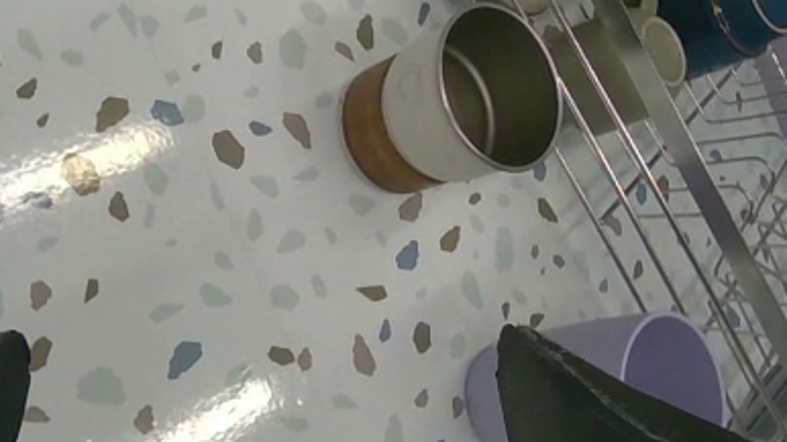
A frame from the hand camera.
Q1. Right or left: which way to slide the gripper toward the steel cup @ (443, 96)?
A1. right

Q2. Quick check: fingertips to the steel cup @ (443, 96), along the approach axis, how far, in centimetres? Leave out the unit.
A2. 17

